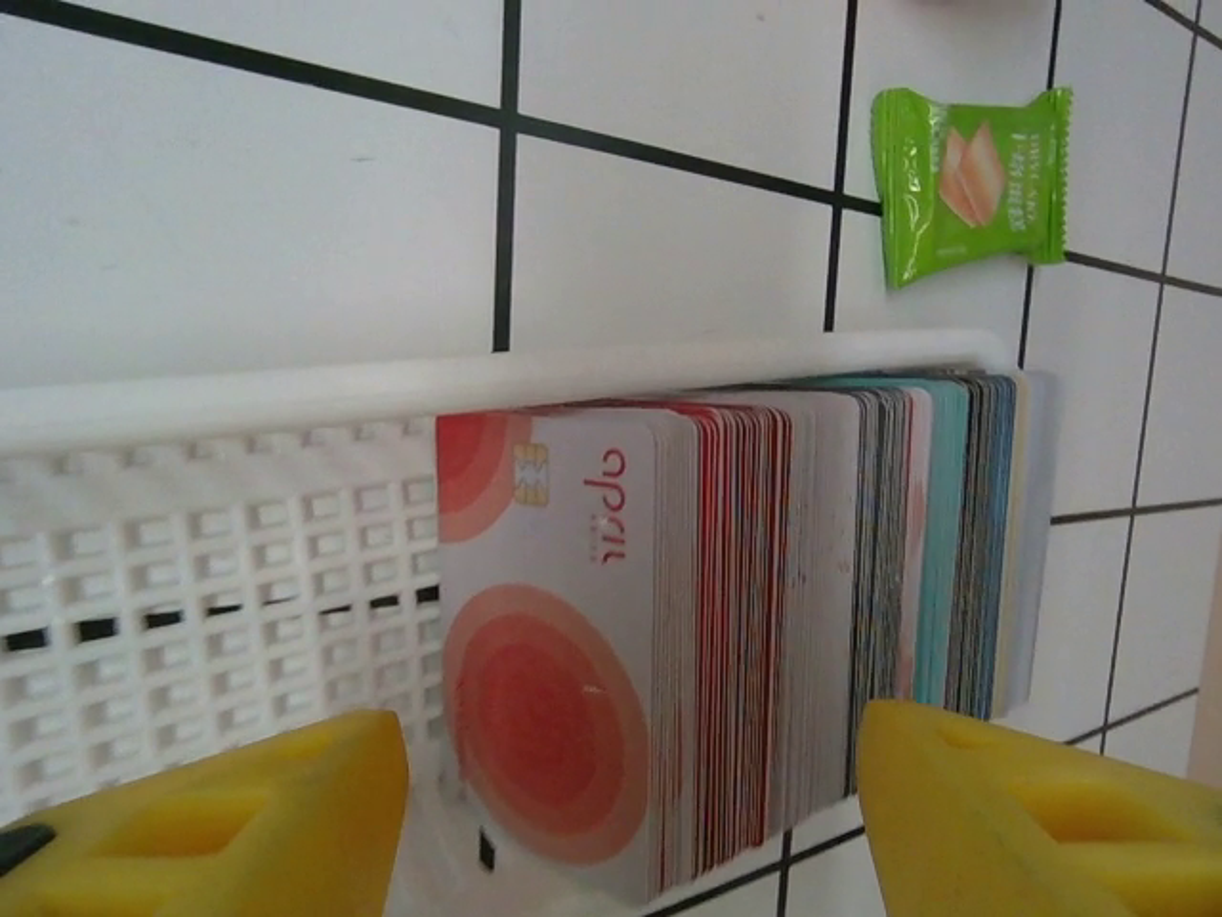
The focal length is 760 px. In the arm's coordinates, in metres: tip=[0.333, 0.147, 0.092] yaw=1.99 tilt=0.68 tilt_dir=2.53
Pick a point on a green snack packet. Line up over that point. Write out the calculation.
Green snack packet: pixel (969, 176)
Spot straight below the gripper: (412, 596)
Gap right in the image ~ 0.162 m
Gap up in the image ~ 0.099 m
Image right, in the arm's axes = (cos(yaw), sin(yaw)) = (cos(1.99), sin(1.99)) = (-0.407, 0.913)
Image up, in the arm's axes = (-sin(yaw), cos(yaw)) = (-0.913, -0.407)
Move = gap right * image right + gap up * image up = 0.162 * (-0.407, 0.913) + 0.099 * (-0.913, -0.407) = (-0.156, 0.108) m
New position = tip + move = (0.333, 0.147) + (-0.156, 0.108) = (0.177, 0.255) m
Distance to move = sqrt((-0.156)**2 + 0.108**2) = 0.190 m
Lined up to begin with (within 0.02 m)? 0.190 >= 0.02, so no
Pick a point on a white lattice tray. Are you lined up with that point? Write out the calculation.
White lattice tray: pixel (218, 543)
Spot straight below the gripper: (412, 596)
Gap right in the image ~ -0.036 m
Gap up in the image ~ 0.016 m
Image right, in the arm's axes = (cos(yaw), sin(yaw)) = (cos(1.99), sin(1.99)) = (-0.407, 0.913)
Image up, in the arm's axes = (-sin(yaw), cos(yaw)) = (-0.913, -0.407)
Move = gap right * image right + gap up * image up = -0.036 * (-0.407, 0.913) + 0.016 * (-0.913, -0.407) = (0.000, -0.039) m
New position = tip + move = (0.333, 0.147) + (0.000, -0.039) = (0.333, 0.108) m
Distance to move = sqrt(0.000**2 + (-0.039)**2) = 0.039 m
Lined up (within 0.02 m)? 0.039 >= 0.02, so no
